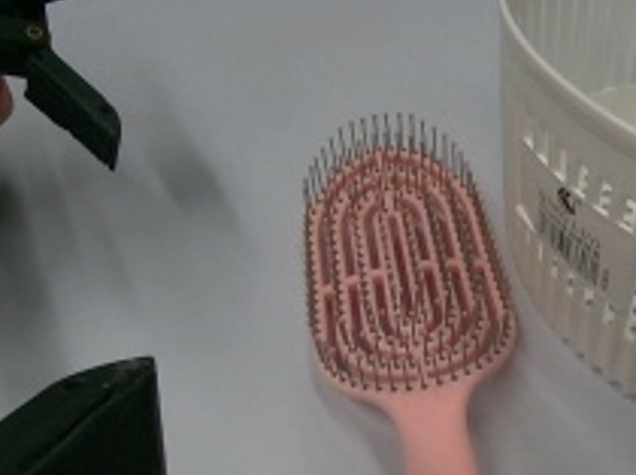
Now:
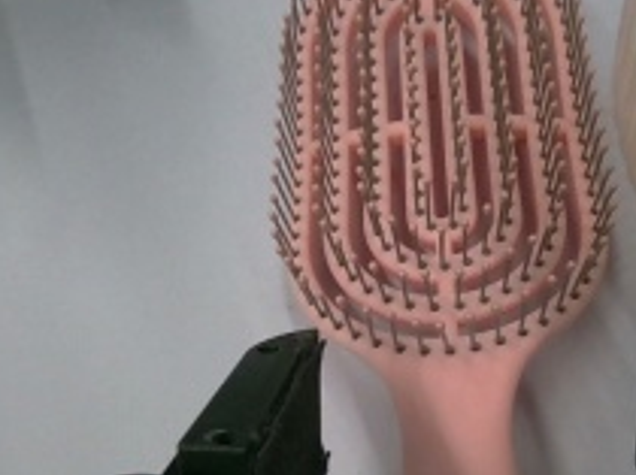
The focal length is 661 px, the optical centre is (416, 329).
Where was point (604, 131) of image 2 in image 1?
[506, 265]
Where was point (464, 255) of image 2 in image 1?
[427, 336]
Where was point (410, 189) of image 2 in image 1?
[390, 305]
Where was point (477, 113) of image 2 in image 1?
[426, 259]
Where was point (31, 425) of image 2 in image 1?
out of view
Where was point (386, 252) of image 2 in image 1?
[379, 341]
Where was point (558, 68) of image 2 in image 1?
[473, 230]
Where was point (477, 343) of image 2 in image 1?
[440, 381]
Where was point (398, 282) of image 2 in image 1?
[389, 356]
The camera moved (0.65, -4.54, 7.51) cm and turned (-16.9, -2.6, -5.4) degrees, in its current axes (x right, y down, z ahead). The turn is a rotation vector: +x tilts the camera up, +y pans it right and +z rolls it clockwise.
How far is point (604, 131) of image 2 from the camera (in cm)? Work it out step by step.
Match in image 1: (506, 265)
Lens distortion: small
Without the rotation = (506, 265) rotated by (16.9, 2.6, 5.4) degrees = (561, 66)
Parallax in y = 66 - 131 = -65 px
Pixels from centre = 66 - 329 = -263 px
Depth = (focal length * move down - pixels from centre * move ahead) / parallax = (661 * (-4.54) - (-263) * 7.51) / (-65) = (-3000.94 - (-1975.13)) / (-65) = -1025.81 / (-65) = 15.8 cm
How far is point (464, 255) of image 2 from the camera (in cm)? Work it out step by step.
Match in image 1: (427, 336)
Lens distortion: small
Without the rotation = (427, 336) rotated by (16.9, 2.6, 5.4) degrees = (467, 138)
Parallax in y = 138 - 255 = -117 px
Pixels from centre = 138 - 329 = -191 px
Depth = (focal length * move down - pixels from centre * move ahead) / parallax = (661 * (-4.54) - (-191) * 7.51) / (-117) = (-3000.94 - (-1434.41)) / (-117) = -1566.53 / (-117) = 13.4 cm
